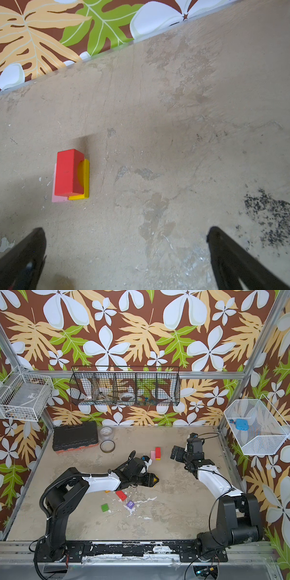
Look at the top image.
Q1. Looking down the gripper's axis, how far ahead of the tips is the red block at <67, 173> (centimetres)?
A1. approx. 13.0 centimetres

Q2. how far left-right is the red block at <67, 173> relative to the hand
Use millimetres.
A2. left: 81 millimetres

